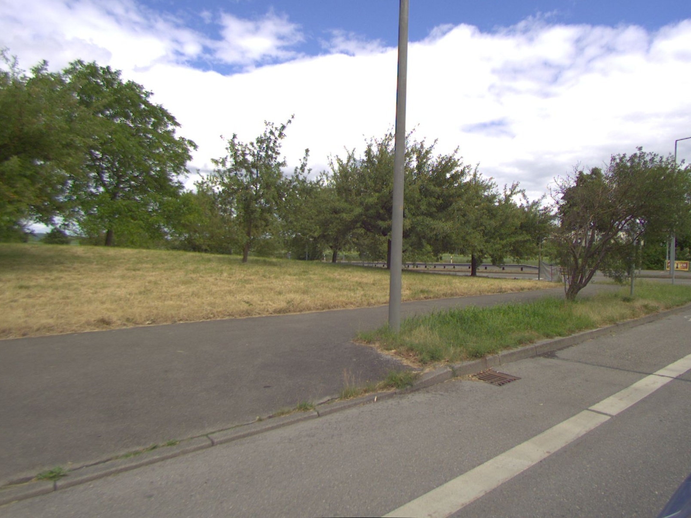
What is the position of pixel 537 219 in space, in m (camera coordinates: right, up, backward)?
(11.81, 2.36, -25.86)

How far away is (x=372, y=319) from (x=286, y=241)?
2490 centimetres

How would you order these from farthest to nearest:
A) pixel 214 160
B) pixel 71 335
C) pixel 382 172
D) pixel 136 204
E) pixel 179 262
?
1. pixel 136 204
2. pixel 382 172
3. pixel 214 160
4. pixel 179 262
5. pixel 71 335

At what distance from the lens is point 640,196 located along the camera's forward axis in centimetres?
1001

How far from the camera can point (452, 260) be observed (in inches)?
2301

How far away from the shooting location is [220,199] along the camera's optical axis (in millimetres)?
14974

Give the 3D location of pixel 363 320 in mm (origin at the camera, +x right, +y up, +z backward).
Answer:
(349, -1130, -8182)

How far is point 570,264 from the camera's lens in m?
10.2

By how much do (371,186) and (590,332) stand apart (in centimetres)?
1129

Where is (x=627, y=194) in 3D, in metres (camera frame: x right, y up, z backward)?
(6.74, 1.50, -9.90)

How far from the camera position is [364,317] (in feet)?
27.7

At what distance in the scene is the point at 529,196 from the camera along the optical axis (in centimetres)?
2557

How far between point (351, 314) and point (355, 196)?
9423 millimetres

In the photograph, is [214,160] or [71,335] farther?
[214,160]

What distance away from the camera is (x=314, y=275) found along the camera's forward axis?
14.1m

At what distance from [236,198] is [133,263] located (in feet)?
12.3

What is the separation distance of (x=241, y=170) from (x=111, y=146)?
809 cm

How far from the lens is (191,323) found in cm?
772

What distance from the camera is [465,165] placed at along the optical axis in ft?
61.0

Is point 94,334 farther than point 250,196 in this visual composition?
No

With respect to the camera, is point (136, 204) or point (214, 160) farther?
point (136, 204)

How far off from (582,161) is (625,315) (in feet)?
11.3

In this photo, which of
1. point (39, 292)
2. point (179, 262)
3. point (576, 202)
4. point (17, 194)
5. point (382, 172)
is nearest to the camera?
point (39, 292)
